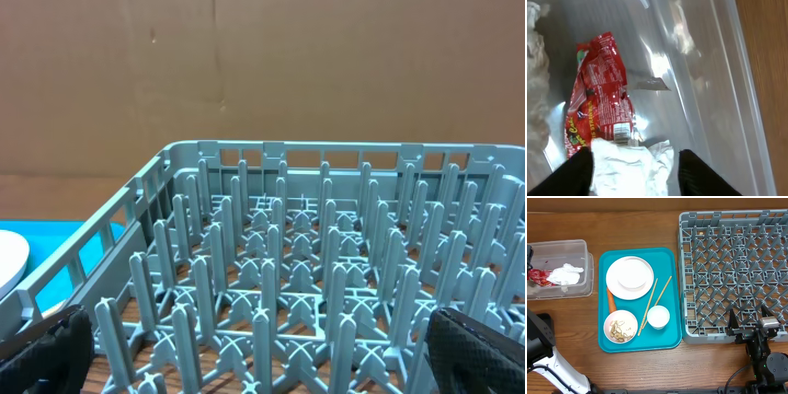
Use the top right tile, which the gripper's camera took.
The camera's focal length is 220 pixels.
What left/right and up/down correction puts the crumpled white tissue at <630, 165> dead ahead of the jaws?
left 0.5 cm and down 8.9 cm
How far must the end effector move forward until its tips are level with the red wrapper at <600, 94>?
10.5 cm
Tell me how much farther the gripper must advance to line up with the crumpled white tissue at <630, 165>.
7.8 cm
